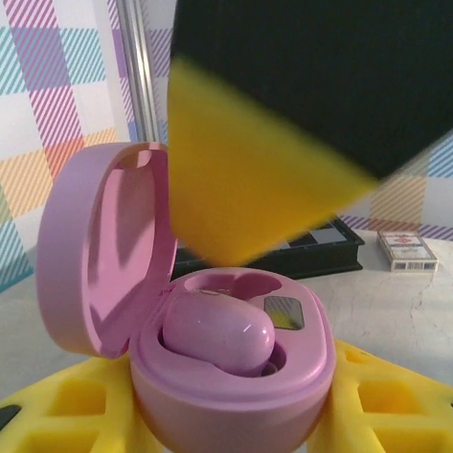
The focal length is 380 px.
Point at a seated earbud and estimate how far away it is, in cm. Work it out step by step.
Pixel: (214, 328)
Edge pixels: (168, 311), (271, 350)
Size in the image = sqrt((271 - 168)**2 + (350 - 311)**2) = 110 px
Physical size ~ 2.0 cm
Distance from the camera = focal length * physical size / size in the image = 380 * 2.0 / 110 = 6.9 cm
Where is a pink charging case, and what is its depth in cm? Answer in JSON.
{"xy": [107, 242], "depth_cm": 7.5}
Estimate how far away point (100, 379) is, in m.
0.066
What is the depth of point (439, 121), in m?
0.049
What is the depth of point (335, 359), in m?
0.069
